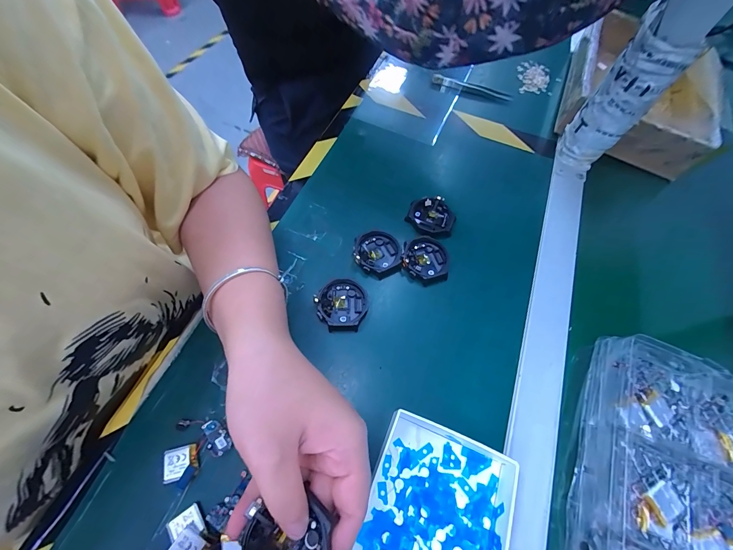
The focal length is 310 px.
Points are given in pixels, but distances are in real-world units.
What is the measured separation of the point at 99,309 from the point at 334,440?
0.551 feet

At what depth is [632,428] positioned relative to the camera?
0.244m

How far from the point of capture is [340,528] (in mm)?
171

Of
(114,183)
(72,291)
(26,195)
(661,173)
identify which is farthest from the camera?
(661,173)

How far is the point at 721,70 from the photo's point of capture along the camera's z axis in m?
0.605

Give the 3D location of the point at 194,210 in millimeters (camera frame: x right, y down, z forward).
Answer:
(-150, -56, 274)

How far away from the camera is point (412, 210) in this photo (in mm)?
370

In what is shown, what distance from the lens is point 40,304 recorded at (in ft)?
0.558

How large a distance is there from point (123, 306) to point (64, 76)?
0.134 metres

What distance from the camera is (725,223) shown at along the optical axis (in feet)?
2.779

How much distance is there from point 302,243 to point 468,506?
27.7 centimetres

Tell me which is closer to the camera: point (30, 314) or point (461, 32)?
point (30, 314)

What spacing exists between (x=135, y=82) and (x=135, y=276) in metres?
0.126

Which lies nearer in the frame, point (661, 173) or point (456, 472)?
point (456, 472)

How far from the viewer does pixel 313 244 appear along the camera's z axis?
34.5cm

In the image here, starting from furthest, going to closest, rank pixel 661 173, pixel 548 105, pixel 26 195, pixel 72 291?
pixel 548 105
pixel 661 173
pixel 72 291
pixel 26 195

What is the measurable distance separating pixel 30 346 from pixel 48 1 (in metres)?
0.176

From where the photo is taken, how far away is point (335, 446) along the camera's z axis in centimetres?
17.2

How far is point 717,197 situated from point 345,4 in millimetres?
1039

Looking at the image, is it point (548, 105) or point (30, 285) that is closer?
point (30, 285)

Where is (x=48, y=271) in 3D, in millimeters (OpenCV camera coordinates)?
(-171, -2, 169)

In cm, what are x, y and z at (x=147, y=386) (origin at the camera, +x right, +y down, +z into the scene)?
(-18.4, 9.4, 26.5)

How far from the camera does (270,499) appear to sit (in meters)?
0.159
